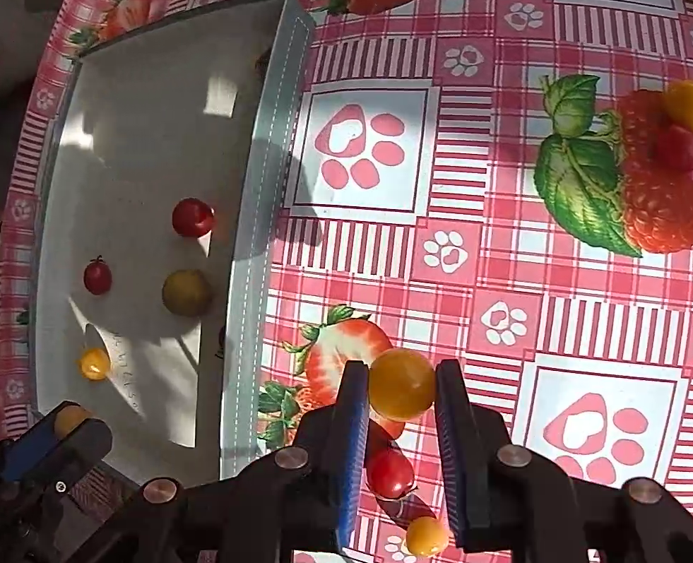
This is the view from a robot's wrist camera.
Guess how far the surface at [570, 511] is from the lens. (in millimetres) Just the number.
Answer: 58
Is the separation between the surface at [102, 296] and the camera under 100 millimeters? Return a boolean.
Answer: false
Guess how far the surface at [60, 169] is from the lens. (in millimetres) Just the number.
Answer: 287
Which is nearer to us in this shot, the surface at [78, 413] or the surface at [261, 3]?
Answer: surface at [78, 413]
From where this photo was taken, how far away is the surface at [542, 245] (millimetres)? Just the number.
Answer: 173
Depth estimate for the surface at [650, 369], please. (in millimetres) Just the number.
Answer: 151
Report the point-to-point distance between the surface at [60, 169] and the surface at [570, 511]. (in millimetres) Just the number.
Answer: 374
